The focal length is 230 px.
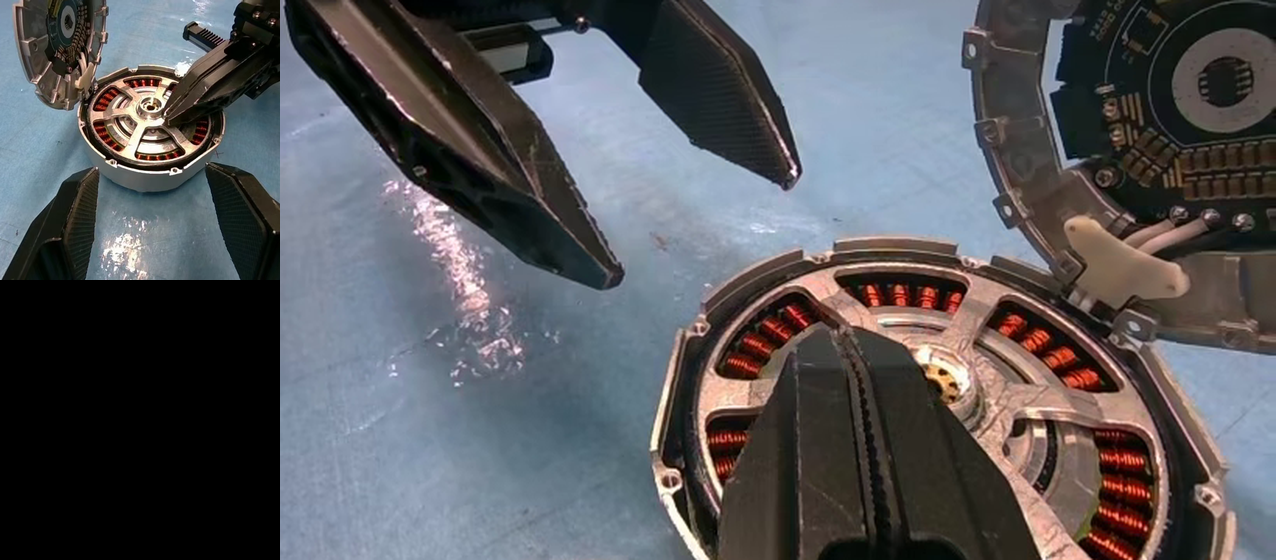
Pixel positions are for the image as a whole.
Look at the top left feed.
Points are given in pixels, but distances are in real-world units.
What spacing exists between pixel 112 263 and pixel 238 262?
0.212ft

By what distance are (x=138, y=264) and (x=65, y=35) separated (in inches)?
4.82

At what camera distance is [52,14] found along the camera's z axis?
0.097m

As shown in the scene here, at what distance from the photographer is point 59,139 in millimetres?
156

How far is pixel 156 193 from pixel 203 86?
6.8 centimetres

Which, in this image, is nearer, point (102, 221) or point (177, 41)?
point (102, 221)

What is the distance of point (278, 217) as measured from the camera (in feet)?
0.216

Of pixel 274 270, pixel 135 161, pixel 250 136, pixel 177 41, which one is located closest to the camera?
pixel 274 270

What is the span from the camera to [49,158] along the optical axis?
0.147 m

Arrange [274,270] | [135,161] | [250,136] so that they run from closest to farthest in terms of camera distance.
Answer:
[274,270], [135,161], [250,136]

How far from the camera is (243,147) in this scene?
164 millimetres

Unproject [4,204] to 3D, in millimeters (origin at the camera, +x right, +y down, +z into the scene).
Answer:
(-78, 37, 127)

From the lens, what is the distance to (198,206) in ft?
0.450

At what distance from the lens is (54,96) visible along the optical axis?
0.106m

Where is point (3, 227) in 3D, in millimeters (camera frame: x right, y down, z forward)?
(-74, 48, 120)

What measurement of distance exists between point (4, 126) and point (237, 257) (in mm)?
160

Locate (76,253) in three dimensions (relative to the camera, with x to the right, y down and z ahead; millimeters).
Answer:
(-19, 35, 69)

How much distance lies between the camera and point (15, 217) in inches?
4.86

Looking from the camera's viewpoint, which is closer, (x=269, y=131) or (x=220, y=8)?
(x=269, y=131)

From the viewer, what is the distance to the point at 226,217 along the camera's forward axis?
8.9 centimetres

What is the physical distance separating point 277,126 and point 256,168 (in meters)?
0.047

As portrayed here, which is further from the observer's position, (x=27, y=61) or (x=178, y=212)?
(x=178, y=212)

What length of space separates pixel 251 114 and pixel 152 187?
0.362 feet
